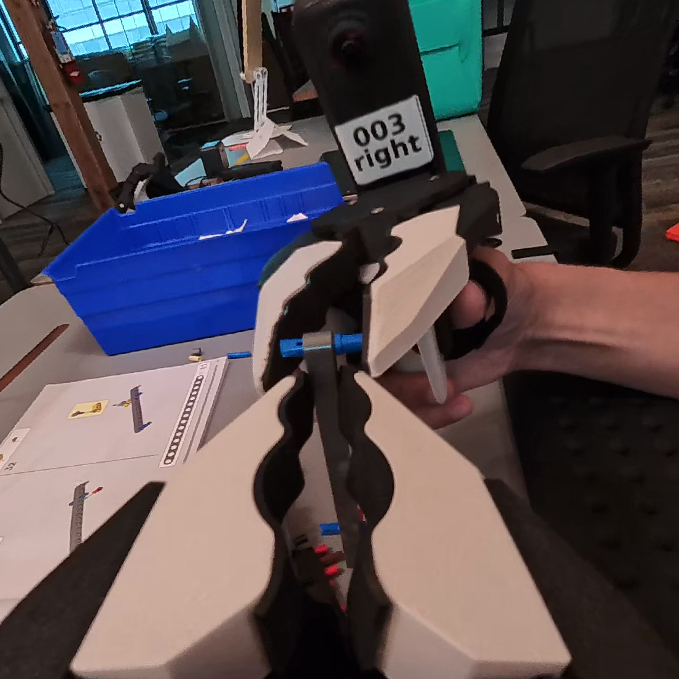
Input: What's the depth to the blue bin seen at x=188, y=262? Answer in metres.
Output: That's 0.489 m.
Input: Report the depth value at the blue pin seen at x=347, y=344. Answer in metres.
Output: It's about 0.143 m away.
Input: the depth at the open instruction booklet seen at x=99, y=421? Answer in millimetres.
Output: The depth is 429 mm.
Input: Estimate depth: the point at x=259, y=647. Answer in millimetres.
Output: It's 61 mm away.
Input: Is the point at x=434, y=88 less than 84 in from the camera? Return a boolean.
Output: true
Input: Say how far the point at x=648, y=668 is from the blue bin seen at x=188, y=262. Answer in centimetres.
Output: I'd say 48.1 cm.
